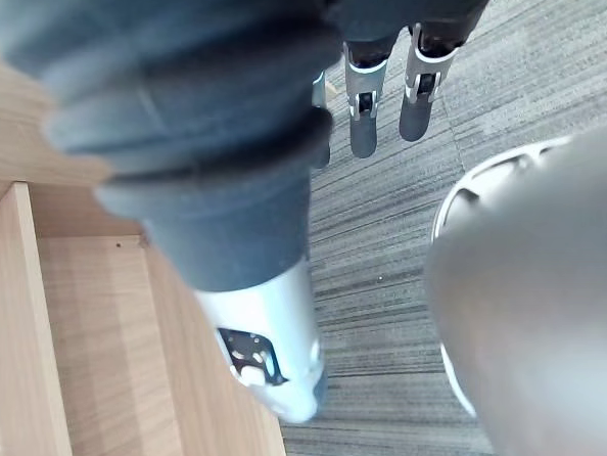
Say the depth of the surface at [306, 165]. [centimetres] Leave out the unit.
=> 6.3
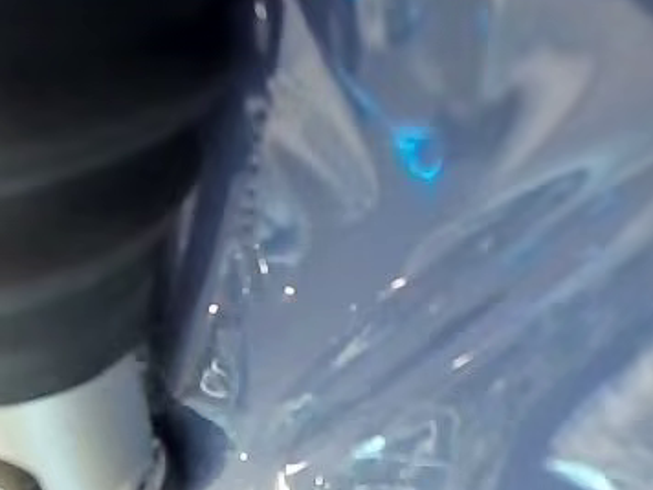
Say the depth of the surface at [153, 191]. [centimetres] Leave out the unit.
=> 9.8
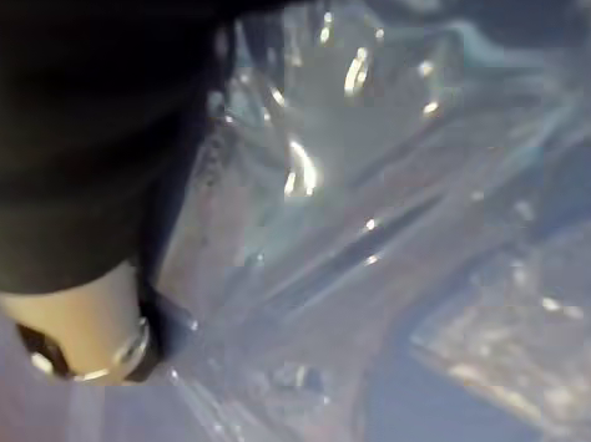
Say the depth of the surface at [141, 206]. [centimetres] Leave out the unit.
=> 17.3
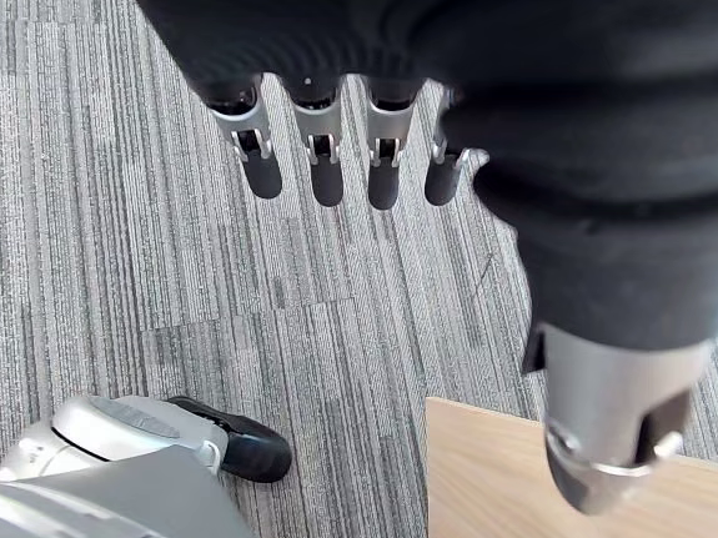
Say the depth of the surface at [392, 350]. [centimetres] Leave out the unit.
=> 62.8
